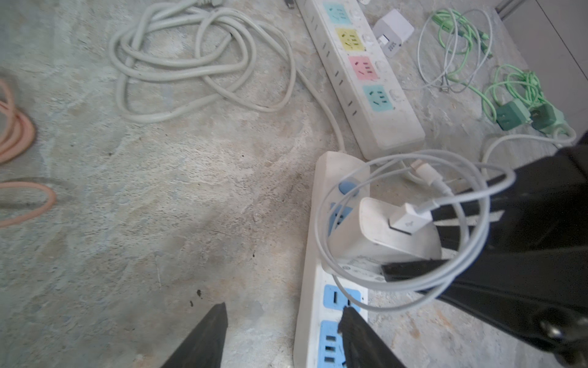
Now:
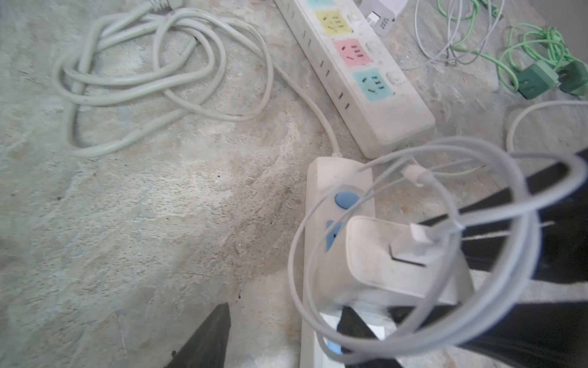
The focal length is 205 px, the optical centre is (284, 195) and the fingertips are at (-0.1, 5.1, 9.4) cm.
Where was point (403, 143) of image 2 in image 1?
[397, 150]
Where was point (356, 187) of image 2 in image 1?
[356, 179]
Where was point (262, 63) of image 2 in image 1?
[285, 64]
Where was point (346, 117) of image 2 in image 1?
[352, 122]
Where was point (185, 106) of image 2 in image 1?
[221, 92]
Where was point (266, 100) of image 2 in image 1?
[288, 97]
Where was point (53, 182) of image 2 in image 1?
[105, 140]
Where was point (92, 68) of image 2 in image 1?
[141, 47]
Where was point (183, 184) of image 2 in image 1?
[213, 158]
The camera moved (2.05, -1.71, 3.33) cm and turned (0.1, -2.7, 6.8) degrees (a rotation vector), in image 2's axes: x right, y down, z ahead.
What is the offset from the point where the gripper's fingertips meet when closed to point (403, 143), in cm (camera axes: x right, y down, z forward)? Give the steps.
In image 1: (397, 150)
Lens distortion: small
Without the rotation = (397, 150) rotated by (-0.1, 2.7, -6.8) degrees = (404, 135)
Shift in y = 135 - 143 = -8 px, too small to triangulate
Depth by eye ≈ 20.8 cm
Right of the camera ≈ 12.2 cm
Down from the camera ≈ -5.0 cm
From the fingertips = (right, down, depth) - fingertips = (12.2, -5.0, 20.8) - (-0.1, 5.1, 9.4) = (12.3, -10.1, 11.4) cm
Between the fingers? no
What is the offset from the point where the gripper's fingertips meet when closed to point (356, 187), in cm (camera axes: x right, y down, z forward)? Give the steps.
In image 1: (356, 179)
Lens distortion: small
Without the rotation = (356, 179) rotated by (-0.1, 2.7, -6.8) degrees = (365, 170)
Shift in y = 170 - 187 = -17 px
Pixels from centre = 170 - 195 = -25 px
Depth = (focal length × move down - pixels from centre × move ahead) / shift = (205 × (-1.71) - (-25) × 3.33) / (-17) = (-350.55 - (-83.25)) / (-17) = -267.3 / (-17) = 15.7 cm
Right of the camera = (x - centre x) × depth / focal length = (356 - 284) × 15.7 / 205 = 5.5 cm
Down from the camera = (y - centre y) × depth / focal length = (187 - 195) × 15.7 / 205 = -0.6 cm
From the fingertips = (right, down, depth) - fingertips = (5.5, -0.6, 15.7) - (-0.1, 5.1, 9.4) = (5.6, -5.7, 6.3) cm
Between the fingers? no
